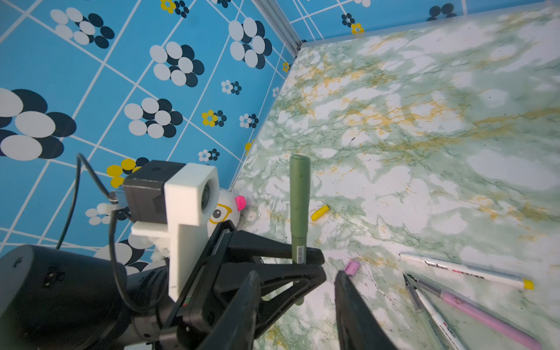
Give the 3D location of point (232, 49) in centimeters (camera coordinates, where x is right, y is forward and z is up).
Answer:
(-16.9, 55.8, 32.5)

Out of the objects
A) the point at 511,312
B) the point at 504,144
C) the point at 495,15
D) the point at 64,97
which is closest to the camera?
the point at 511,312

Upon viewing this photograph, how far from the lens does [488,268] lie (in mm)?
236

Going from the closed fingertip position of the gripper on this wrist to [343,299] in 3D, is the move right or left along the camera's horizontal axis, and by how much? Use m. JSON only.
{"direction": "right", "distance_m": 0.019}

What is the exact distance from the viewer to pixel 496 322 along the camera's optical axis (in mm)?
214

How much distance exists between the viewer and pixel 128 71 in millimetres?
423

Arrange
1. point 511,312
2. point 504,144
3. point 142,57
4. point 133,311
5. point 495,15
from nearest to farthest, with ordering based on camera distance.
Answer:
point 133,311
point 511,312
point 504,144
point 495,15
point 142,57

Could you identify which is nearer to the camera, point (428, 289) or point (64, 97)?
point (428, 289)

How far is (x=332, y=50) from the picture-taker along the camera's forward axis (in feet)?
1.794

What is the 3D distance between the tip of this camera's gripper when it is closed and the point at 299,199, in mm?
49

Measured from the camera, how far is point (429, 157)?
1.027 ft

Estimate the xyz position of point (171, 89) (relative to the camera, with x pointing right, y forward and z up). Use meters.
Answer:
(-0.298, 0.486, 0.190)

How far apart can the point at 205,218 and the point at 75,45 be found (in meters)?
0.485

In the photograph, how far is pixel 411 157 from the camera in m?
0.329

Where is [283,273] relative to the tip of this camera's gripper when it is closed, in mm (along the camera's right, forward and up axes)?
(-6, 52, -22)

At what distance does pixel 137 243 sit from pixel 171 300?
0.512 metres

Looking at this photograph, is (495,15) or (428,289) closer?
(428,289)

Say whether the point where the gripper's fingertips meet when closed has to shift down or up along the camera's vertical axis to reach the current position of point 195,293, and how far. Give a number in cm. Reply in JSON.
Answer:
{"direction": "down", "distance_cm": 2.8}

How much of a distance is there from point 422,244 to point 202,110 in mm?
575

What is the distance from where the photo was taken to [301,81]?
0.581 m

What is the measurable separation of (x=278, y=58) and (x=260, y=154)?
32.9cm

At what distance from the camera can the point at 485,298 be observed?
0.229 m

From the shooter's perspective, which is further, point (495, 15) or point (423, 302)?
point (495, 15)

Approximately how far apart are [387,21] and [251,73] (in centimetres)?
38.6

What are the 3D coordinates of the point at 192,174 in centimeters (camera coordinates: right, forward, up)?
(-6.4, 12.5, -0.2)

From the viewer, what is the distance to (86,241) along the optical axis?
1.511 ft

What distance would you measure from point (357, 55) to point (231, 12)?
35.7 cm
